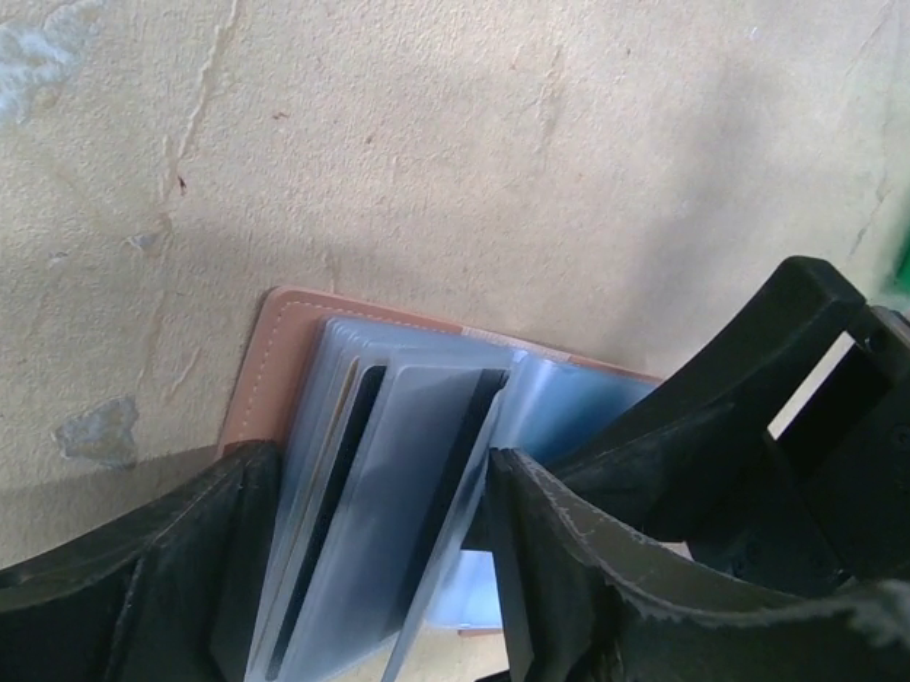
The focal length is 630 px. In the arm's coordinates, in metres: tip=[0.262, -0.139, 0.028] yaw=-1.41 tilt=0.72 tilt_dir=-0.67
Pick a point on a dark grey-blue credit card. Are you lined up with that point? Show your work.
Dark grey-blue credit card: pixel (399, 510)
Going straight down, the gripper lands at: (376, 452)
Error right in the image ≈ 0.009 m
Error up in the image ≈ -0.024 m
Image right, in the arm's axes = (cos(yaw), sin(yaw)) = (cos(-1.41), sin(-1.41)) = (0.160, -0.987)
Image up, in the arm's axes = (-sin(yaw), cos(yaw)) = (0.987, 0.160)
Move = error right × image right + error up × image up = 0.009 × (0.160, -0.987) + (-0.024) × (0.987, 0.160) = (-0.022, -0.013) m
Target = tip + move = (0.262, -0.139) + (-0.022, -0.013) = (0.240, -0.152) m
Distance to move = √((-0.022)² + (-0.013)²) = 0.026 m
Lined up (within 0.02 m)? 0.026 ≥ 0.02, so no
